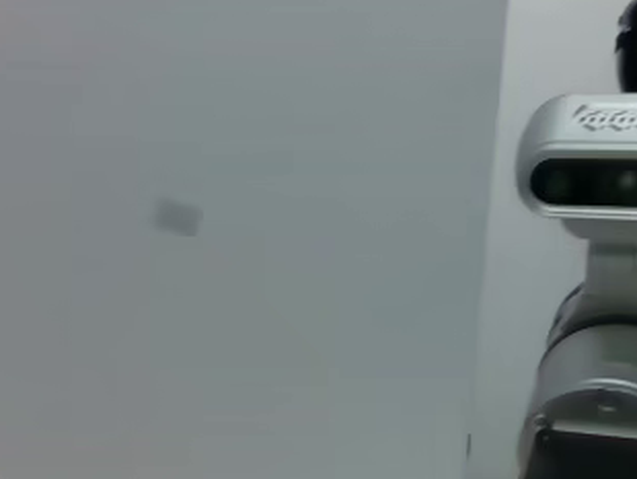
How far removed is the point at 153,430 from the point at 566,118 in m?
0.531

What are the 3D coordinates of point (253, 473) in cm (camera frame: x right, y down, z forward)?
(-4.3, 15.8, 83.6)

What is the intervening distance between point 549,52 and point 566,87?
73mm

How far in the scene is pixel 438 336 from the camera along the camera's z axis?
82.5 centimetres

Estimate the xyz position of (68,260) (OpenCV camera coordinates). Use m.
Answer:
(-0.172, 0.013, 0.853)

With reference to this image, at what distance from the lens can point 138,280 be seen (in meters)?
0.847

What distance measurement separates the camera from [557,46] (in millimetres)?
2474

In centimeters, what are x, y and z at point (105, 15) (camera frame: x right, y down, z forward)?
(-14.3, -15.1, 85.0)

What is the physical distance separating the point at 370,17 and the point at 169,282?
0.713 feet

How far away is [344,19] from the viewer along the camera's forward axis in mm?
834

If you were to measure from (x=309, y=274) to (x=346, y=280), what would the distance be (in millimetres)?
25

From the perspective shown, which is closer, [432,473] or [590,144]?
[590,144]

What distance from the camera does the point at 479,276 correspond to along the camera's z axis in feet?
2.693

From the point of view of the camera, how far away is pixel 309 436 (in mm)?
832

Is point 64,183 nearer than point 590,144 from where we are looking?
No

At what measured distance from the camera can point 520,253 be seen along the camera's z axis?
2510mm

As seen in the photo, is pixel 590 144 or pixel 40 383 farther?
pixel 40 383

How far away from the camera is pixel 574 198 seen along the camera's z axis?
369 millimetres

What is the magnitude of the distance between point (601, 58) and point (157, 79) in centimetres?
175.6

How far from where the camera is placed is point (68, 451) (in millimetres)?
851
